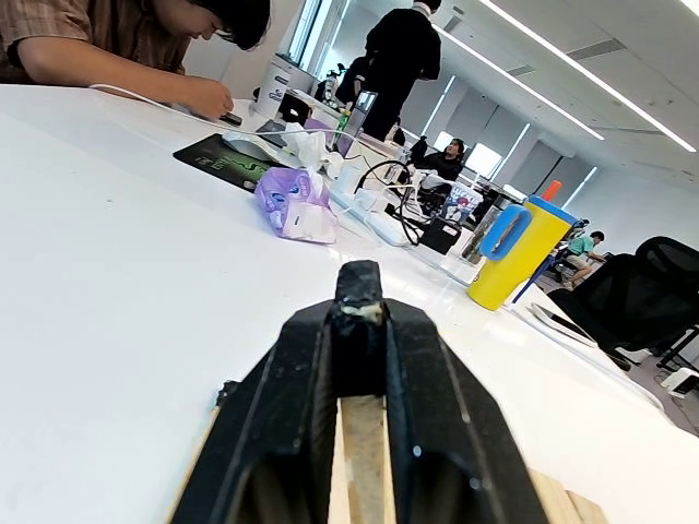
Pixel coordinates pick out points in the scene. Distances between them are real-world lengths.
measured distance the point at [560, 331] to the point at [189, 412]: 0.754 m
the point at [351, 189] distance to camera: 0.742 m
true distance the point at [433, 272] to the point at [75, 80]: 0.725 m
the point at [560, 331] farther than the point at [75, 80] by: 0.153 m
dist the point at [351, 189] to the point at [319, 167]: 0.178 m
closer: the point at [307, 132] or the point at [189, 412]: The point at [189, 412]
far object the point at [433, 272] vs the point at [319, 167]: The point at [319, 167]
